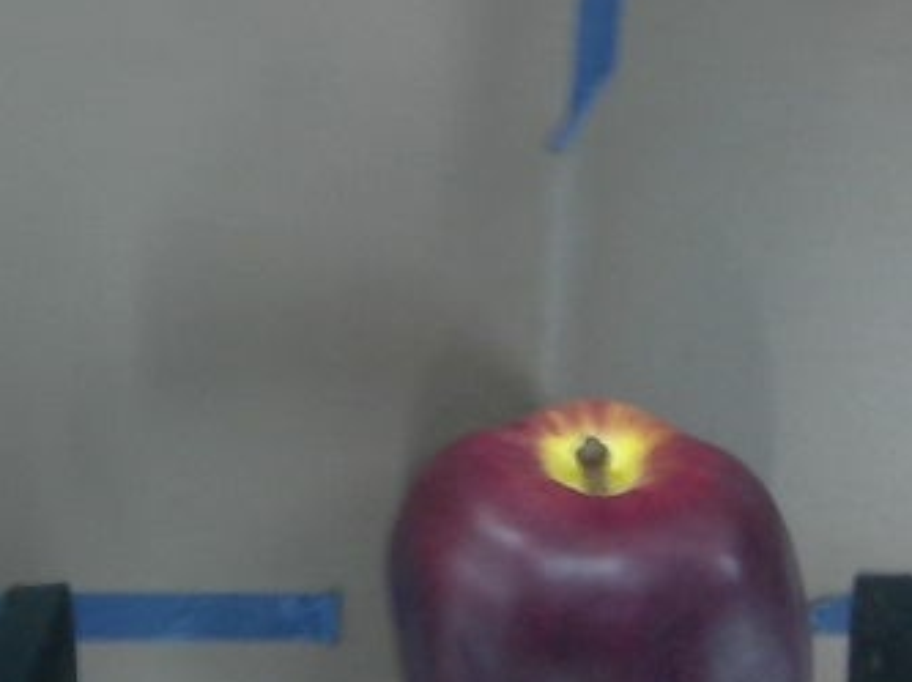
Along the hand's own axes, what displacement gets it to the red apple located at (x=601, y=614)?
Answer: Right 35mm; down 43mm; forward 85mm.
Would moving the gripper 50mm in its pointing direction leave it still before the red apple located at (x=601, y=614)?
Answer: Yes.
